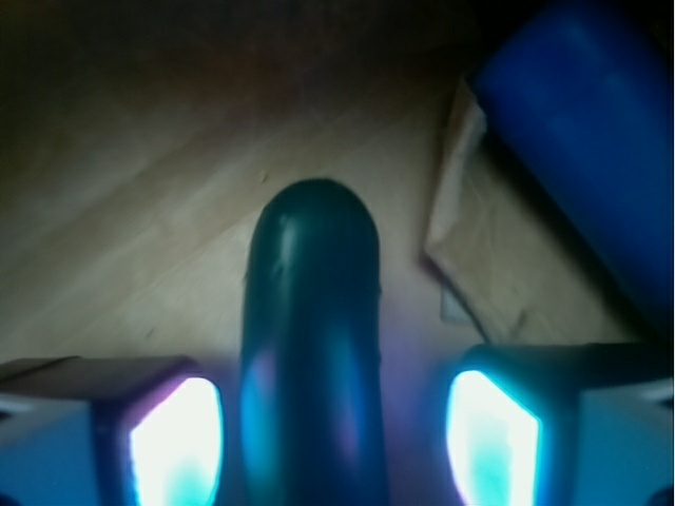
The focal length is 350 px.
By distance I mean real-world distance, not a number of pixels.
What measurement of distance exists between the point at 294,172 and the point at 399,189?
3.0 cm

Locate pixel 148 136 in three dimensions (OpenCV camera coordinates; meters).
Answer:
(-0.048, -0.034, 0.095)

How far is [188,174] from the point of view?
9.5 cm

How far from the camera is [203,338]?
0.300 feet

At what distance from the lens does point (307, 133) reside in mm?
99

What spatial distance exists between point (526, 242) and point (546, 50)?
5.3 centimetres

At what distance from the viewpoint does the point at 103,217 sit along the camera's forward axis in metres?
0.092

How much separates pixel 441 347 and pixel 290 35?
102 millimetres

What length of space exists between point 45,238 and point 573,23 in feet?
0.468

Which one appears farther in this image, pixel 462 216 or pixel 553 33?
pixel 462 216

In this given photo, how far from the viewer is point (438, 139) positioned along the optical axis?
0.102 metres

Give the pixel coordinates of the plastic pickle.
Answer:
[313, 349]

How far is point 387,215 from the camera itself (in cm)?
9.9

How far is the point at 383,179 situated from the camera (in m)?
0.100

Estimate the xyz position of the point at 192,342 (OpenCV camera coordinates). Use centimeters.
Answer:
(-3.4, 2.2, 9.1)

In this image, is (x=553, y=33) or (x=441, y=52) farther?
(x=441, y=52)

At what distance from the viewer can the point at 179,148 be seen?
9.5 cm
